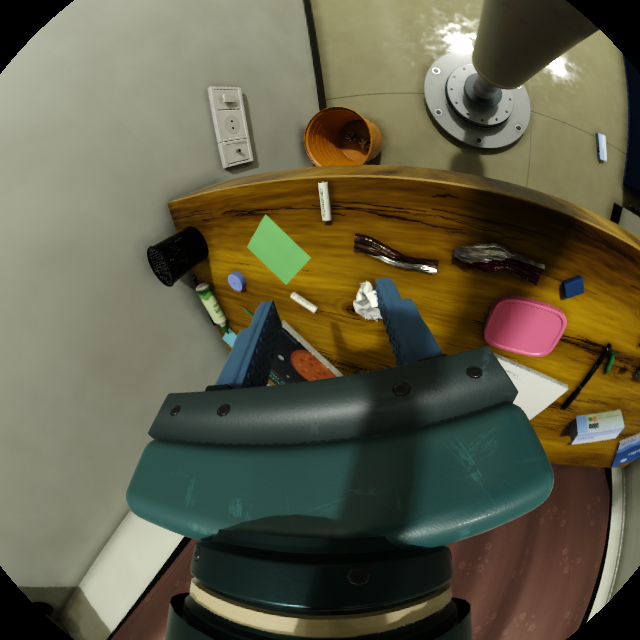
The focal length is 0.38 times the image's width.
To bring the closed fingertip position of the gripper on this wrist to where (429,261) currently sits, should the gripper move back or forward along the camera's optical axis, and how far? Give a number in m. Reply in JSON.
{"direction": "forward", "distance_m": 0.077}

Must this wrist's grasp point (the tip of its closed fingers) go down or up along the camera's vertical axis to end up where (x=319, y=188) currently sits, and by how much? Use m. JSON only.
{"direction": "up", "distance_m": 0.127}

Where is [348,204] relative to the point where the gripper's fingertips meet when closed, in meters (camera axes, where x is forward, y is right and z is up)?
(0.086, 0.027, 0.112)

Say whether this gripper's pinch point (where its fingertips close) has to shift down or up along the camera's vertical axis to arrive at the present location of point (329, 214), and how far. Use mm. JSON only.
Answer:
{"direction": "up", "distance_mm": 104}

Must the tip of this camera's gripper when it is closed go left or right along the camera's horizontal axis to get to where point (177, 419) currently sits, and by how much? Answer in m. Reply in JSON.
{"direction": "left", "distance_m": 0.050}

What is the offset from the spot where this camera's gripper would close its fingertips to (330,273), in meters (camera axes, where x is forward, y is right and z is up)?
(0.157, 0.010, 0.049)

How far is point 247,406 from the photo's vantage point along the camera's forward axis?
0.211 feet

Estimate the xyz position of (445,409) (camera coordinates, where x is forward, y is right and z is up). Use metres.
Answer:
(0.049, 0.029, -0.021)

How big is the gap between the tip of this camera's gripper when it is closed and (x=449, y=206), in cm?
15.7

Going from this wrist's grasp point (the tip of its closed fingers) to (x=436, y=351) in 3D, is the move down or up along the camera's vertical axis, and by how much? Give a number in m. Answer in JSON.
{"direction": "down", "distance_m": 0.022}

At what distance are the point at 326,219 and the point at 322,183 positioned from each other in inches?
1.62

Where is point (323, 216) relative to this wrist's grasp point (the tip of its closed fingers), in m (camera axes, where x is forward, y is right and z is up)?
(0.098, 0.000, 0.103)

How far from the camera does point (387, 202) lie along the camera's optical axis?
0.217 meters

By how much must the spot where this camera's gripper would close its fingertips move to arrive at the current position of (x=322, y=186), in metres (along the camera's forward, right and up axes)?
(0.074, -0.001, 0.128)

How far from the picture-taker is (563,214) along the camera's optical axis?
0.127 m

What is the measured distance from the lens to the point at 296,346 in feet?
1.414

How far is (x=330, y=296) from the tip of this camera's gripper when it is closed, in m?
0.185

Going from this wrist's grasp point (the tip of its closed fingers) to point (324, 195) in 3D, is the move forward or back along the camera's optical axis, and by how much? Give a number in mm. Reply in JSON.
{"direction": "forward", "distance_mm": 81}
